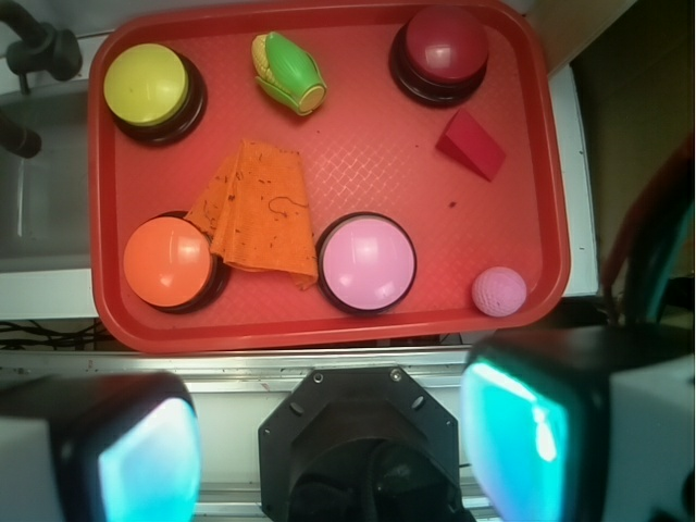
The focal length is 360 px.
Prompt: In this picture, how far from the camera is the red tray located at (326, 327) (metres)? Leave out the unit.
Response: 0.289

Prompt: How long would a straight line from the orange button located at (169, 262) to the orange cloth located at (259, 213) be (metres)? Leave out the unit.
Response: 0.077

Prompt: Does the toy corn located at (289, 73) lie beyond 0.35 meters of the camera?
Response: No

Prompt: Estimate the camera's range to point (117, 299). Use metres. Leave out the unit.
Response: 0.290

